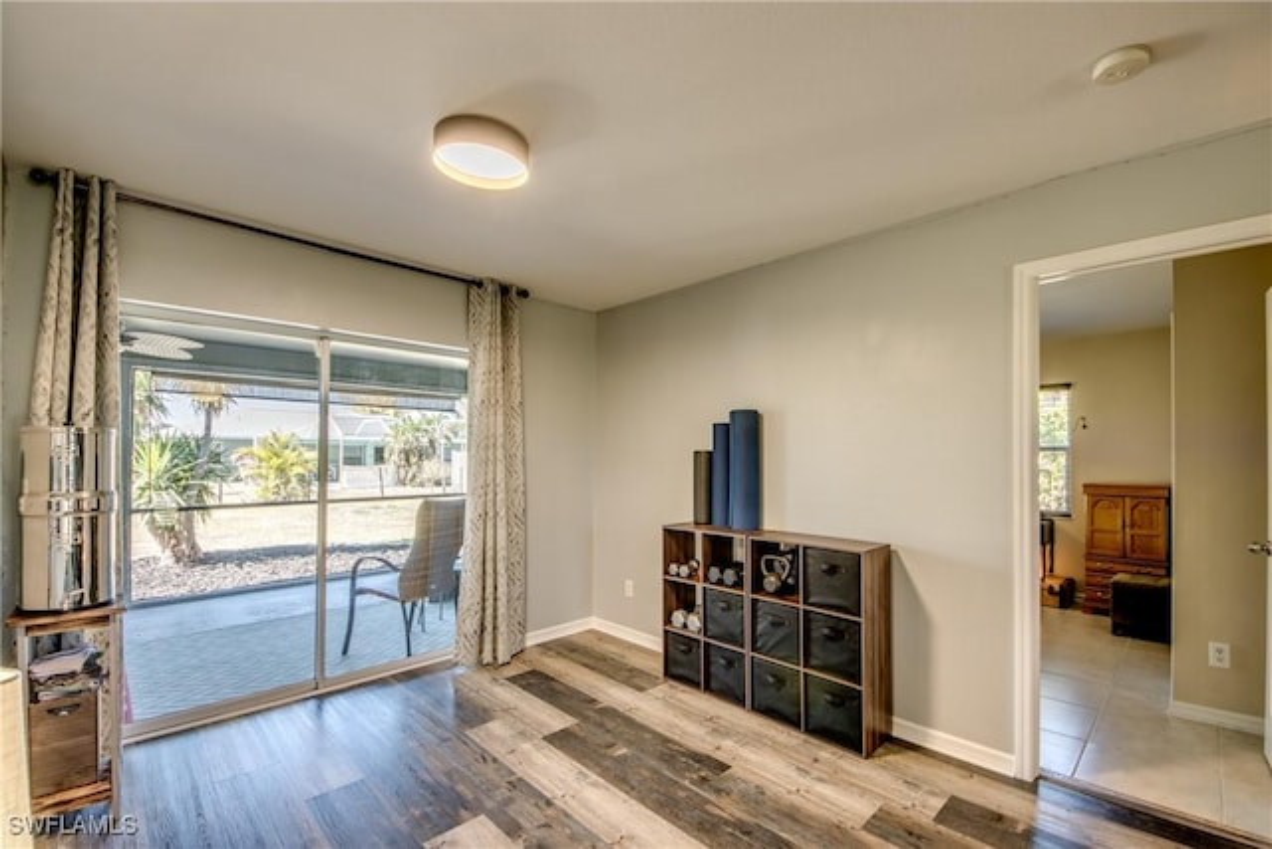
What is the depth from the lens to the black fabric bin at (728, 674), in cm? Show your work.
Edge pixels: (707, 644), (743, 705)
True span parallel to the image plane ≈ 38.9 cm
Span in pixels = √((743 - 707)² + (705 - 644)²) = 71 px
Focal length ≈ 580 px
Depth = focal length × true span / span in pixels = 580 × 38.9 / 71 = 317.8 cm
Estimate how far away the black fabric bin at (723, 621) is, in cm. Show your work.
Edge pixels: (724, 590), (724, 643)
True span parallel to the image plane ≈ 28.9 cm
Span in pixels = 643 - 590 = 53 px
Depth = focal length × true span / span in pixels = 580 × 28.9 / 53 = 316.3 cm
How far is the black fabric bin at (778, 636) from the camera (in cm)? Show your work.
Edge pixels: (775, 603), (775, 659)
True span parallel to the image plane ≈ 28.6 cm
Span in pixels = 659 - 603 = 56 px
Depth = focal length × true span / span in pixels = 580 × 28.6 / 56 = 296.2 cm
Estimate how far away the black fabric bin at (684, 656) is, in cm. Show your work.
Edge pixels: (682, 635), (682, 682)
True span parallel to the image plane ≈ 28.0 cm
Span in pixels = 682 - 635 = 47 px
Depth = focal length × true span / span in pixels = 580 × 28.0 / 47 = 345.5 cm
